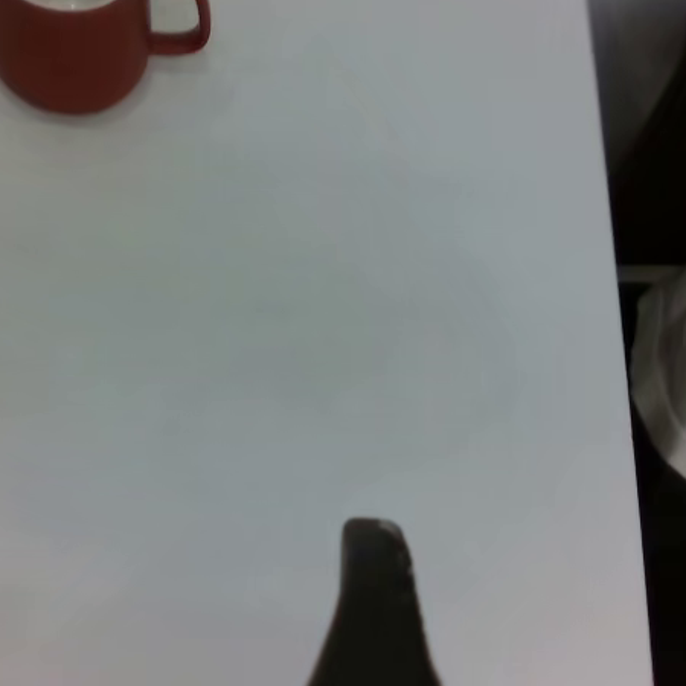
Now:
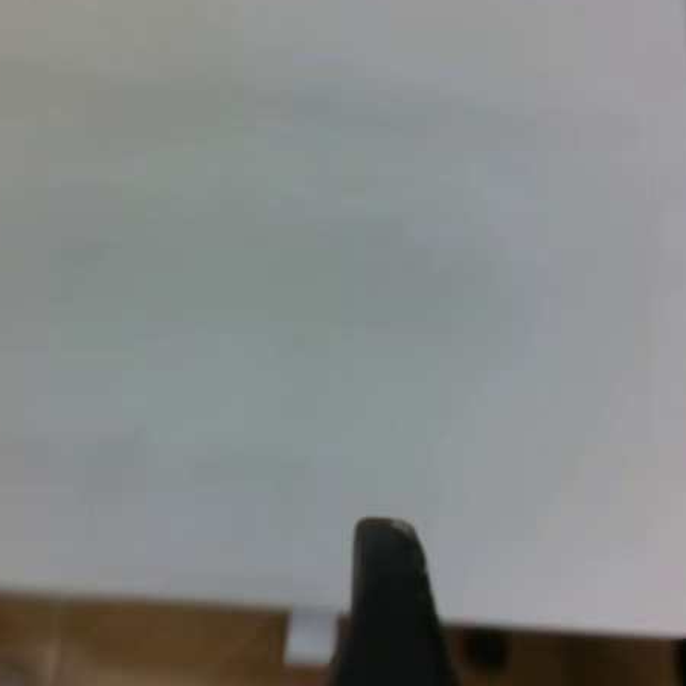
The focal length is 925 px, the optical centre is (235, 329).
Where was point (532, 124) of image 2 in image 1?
[447, 263]
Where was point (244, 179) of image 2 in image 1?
[149, 304]
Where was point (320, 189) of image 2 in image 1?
[230, 320]
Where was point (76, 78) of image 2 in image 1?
out of view
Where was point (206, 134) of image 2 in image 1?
[111, 255]
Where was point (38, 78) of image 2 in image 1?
out of view
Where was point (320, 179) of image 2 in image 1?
[230, 308]
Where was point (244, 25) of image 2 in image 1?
[157, 143]
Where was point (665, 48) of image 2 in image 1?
[578, 193]
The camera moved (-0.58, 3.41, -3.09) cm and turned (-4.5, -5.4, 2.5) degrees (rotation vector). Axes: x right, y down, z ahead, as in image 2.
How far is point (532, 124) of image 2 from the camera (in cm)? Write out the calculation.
Match in image 1: (447, 263)
Lens distortion: small
With the camera's turn undone = (447, 263) rotated by (4.5, 5.4, -2.5) degrees = (539, 175)
Parallax in y = 175 - 124 = 51 px
Pixels from centre = 175 - 329 = -154 px
Depth = (focal length × move down - pixels from centre × move ahead) / parallax = (925 × 3.41 - (-154) × (-3.09)) / 51 = (3154.25 - 475.86) / 51 = 2678.39 / 51 = 52.5 cm
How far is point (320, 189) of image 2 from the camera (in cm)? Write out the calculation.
Match in image 1: (230, 320)
Lens distortion: small
With the camera's turn undone = (230, 320) rotated by (4.5, 5.4, -2.5) degrees = (316, 245)
Parallax in y = 245 - 189 = 56 px
Pixels from centre = 245 - 329 = -84 px
Depth = (focal length × move down - pixels from centre × move ahead) / parallax = (925 × 3.41 - (-84) × (-3.09)) / 56 = (3154.25 - 259.56) / 56 = 2894.69 / 56 = 51.7 cm
